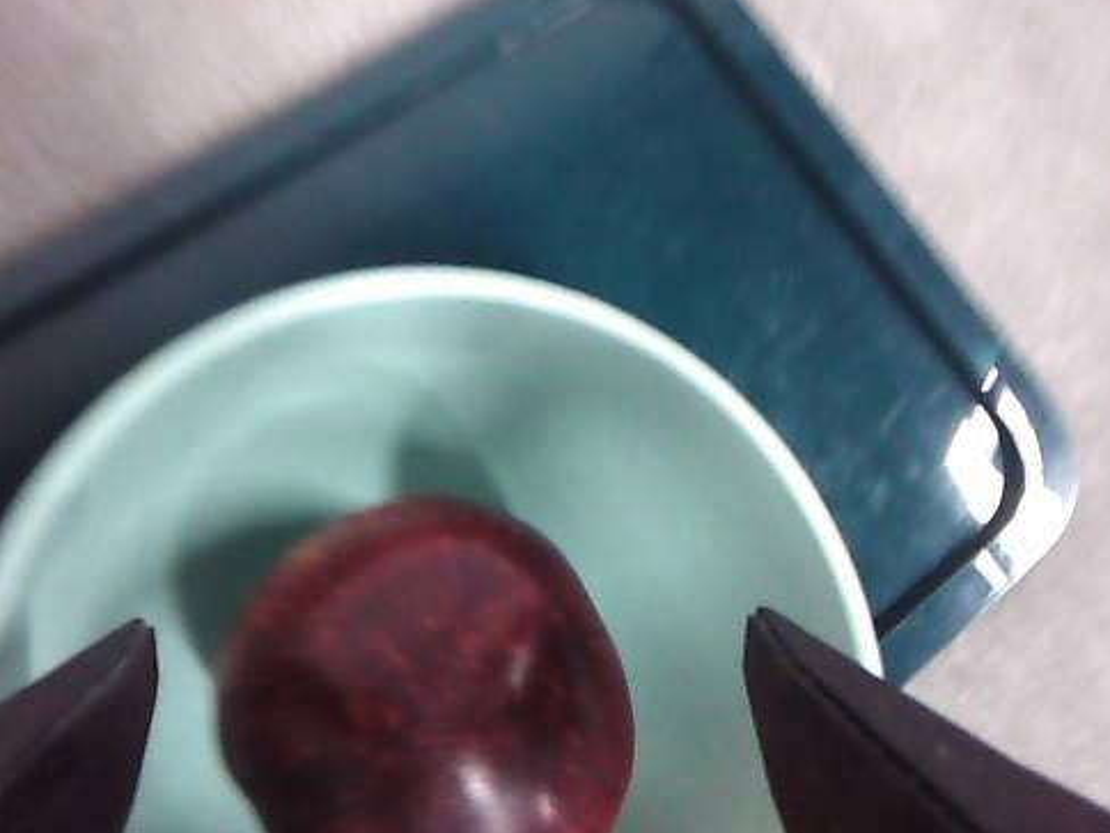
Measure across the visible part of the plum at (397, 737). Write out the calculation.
Real span ≈ 5.4 cm
Edge pixels: (257, 814), (601, 627)
Span in the image = √((601 - 257)² + (814 - 627)²) = 392 px
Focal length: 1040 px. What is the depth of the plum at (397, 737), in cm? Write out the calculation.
Distance = focal length · real span / span in the image = 1040 · 5.4 / 392 = 14.3 cm
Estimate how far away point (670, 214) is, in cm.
22.4
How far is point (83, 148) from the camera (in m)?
0.203
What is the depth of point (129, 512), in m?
0.165
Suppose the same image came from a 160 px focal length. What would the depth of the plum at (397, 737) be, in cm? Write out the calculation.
Distance = focal length · real span / span in the image = 160 · 5.4 / 392 = 2.2 cm
